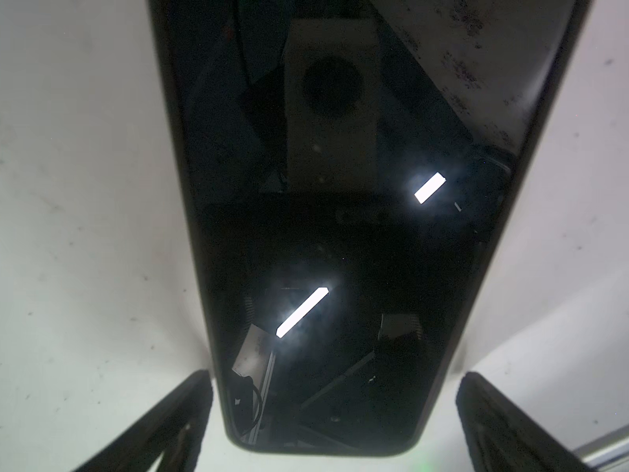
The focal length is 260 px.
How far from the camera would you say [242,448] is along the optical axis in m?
0.115

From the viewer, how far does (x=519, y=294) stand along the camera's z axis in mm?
83

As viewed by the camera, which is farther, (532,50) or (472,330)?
(472,330)

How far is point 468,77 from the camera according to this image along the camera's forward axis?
0.057 m

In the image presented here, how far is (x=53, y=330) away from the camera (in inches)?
3.73

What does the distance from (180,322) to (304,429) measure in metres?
0.063

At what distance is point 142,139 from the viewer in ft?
0.218

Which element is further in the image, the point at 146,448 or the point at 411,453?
the point at 411,453

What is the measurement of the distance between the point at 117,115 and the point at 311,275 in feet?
0.198

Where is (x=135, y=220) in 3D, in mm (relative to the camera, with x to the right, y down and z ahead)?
(-49, -4, 76)

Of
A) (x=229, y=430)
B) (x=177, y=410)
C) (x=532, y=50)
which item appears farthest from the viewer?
(x=229, y=430)

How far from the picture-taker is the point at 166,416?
73 millimetres

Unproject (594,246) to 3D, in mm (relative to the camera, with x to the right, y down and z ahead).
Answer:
(85, 3, 74)

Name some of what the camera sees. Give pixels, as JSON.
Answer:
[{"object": "dark phone", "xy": [339, 224]}]

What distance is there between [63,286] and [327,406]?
95mm

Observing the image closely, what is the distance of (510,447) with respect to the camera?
0.065 metres

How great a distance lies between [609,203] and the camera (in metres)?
0.068

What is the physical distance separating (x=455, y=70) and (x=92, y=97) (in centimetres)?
8.2
